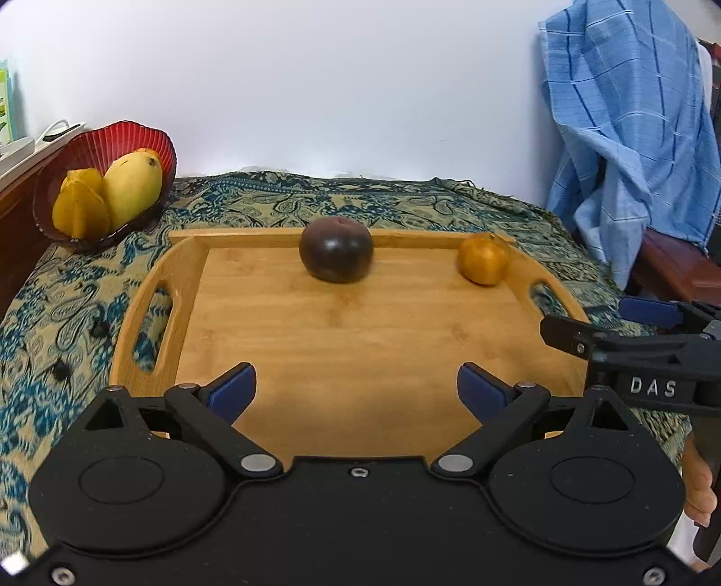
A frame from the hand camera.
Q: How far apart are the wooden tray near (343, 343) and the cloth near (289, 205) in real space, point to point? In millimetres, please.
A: Looks like 244 millimetres.
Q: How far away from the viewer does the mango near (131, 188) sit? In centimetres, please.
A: It's roughly 30.6 centimetres from the lens.
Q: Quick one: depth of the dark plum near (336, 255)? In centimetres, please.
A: Roughly 27.4 centimetres from the viewpoint.
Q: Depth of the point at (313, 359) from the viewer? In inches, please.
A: 9.1 inches, roughly.
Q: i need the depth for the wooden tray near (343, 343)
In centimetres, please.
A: About 24.5 centimetres.
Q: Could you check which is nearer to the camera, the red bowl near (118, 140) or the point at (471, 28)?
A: That would be the red bowl near (118, 140).
